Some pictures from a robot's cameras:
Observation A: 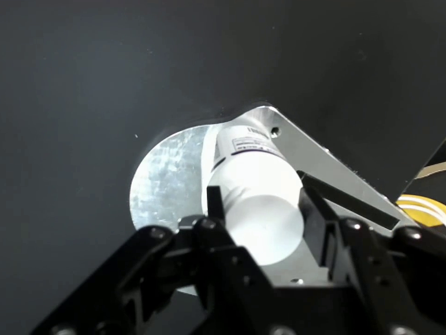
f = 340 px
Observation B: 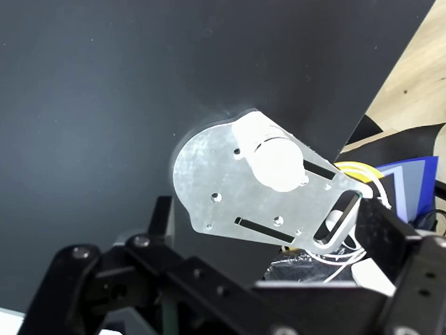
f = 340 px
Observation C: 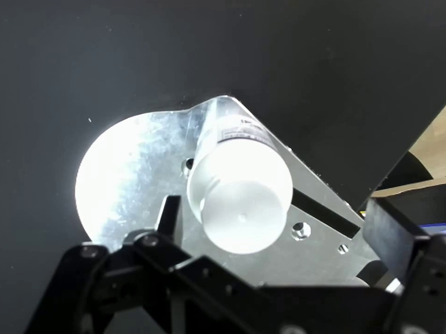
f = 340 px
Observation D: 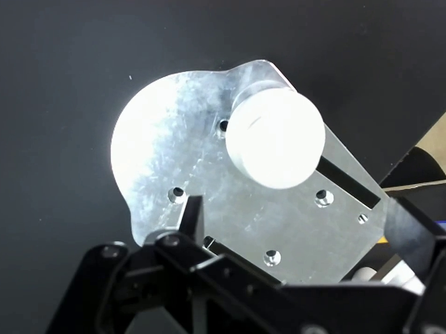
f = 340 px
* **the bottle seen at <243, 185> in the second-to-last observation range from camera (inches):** 6.2
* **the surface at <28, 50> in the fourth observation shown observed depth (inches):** 10.9
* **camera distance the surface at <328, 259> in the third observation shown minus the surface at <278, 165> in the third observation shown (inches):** 4.3
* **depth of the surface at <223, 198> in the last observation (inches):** 11.2
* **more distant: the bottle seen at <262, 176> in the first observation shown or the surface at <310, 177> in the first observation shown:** surface at <310, 177> in the first observation shown
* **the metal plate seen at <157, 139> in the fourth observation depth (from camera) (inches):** 10.7
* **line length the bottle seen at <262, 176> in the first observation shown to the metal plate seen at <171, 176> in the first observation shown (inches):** 4.7
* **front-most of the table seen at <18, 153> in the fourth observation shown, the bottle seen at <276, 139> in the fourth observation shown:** bottle
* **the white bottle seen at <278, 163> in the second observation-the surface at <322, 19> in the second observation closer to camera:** white bottle seen at <278, 163> in the second observation
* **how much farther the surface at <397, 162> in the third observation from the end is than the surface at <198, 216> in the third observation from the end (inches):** 11.7
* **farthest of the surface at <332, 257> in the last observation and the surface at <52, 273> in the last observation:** surface at <52, 273> in the last observation
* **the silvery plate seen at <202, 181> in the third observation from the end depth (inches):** 17.9
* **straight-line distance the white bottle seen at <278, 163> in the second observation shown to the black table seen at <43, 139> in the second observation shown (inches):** 11.6
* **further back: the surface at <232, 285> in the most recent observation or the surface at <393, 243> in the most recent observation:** surface at <393, 243> in the most recent observation
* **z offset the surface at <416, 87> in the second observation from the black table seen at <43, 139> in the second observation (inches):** 34.5
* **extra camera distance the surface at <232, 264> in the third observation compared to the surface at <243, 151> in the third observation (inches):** 4.3
